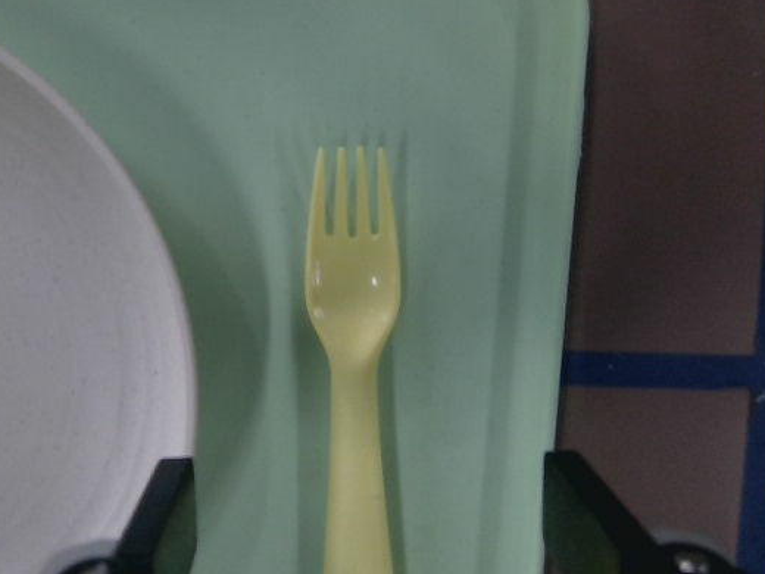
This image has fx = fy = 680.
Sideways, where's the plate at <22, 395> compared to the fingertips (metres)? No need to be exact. Left: 0.09 m
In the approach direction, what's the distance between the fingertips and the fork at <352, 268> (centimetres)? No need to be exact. 3 cm
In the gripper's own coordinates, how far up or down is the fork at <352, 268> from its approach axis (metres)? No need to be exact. Up: 0.05 m
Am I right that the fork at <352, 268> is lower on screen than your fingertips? No
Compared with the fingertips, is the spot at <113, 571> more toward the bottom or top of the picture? Bottom
